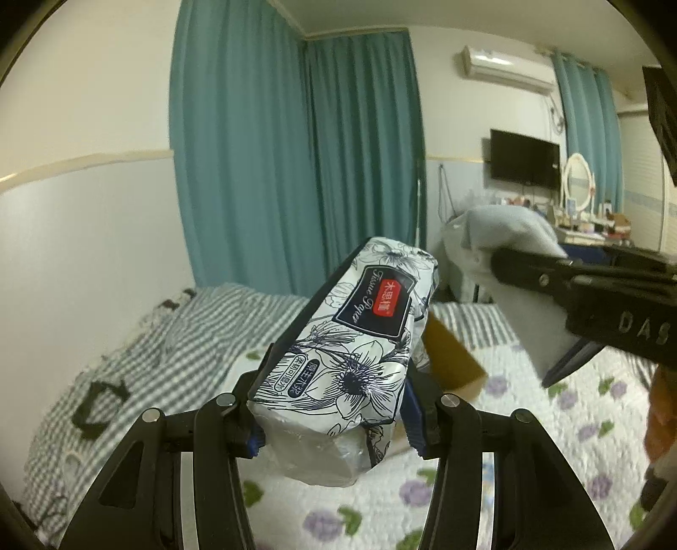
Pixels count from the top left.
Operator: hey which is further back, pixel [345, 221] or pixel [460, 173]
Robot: pixel [345, 221]
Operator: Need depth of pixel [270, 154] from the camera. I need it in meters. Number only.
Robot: 1.31
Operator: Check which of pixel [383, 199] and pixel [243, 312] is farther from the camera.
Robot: pixel [383, 199]
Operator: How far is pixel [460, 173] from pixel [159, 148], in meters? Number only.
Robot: 2.03
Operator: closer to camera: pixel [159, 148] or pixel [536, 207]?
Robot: pixel [159, 148]
